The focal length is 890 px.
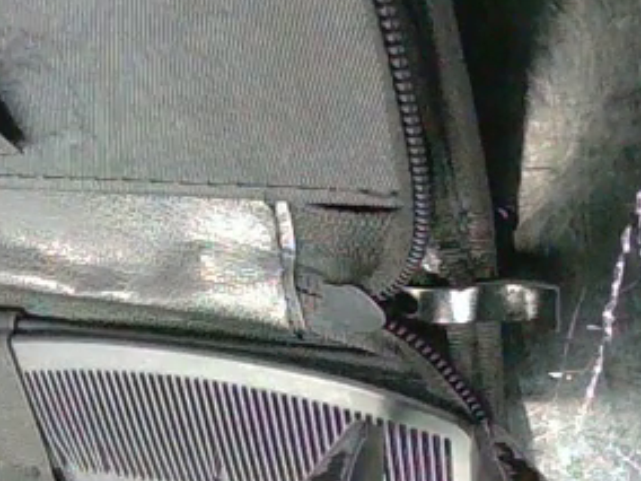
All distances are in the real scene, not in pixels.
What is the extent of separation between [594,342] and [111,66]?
0.281 feet

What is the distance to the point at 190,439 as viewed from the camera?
174 millimetres

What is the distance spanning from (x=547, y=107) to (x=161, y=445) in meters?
0.10

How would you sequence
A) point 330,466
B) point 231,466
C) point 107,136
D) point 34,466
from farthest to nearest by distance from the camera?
point 34,466
point 231,466
point 107,136
point 330,466

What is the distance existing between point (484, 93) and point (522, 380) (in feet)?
0.17

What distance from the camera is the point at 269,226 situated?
0.14 meters

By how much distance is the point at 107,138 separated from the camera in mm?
145

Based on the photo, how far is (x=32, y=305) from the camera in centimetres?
18.0

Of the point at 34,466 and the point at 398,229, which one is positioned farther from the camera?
the point at 34,466

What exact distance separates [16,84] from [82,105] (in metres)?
0.01

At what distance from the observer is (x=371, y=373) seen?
5.92 inches

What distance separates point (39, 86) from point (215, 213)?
0.104ft

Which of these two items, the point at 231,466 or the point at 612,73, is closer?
the point at 612,73

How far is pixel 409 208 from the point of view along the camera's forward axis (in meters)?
0.13

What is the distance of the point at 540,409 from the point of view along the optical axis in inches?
5.98

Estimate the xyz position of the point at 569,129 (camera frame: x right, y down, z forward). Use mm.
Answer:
(37, -16, 130)

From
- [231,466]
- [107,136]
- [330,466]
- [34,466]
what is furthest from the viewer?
[34,466]

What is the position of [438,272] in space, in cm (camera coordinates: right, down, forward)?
(1.9, 0.5, 13.7)

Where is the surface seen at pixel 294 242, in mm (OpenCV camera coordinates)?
(-4, 1, 144)

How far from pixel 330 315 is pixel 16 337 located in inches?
2.79

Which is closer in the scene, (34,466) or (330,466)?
(330,466)

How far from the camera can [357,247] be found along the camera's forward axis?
0.14 m

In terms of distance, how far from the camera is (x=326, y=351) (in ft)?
0.51
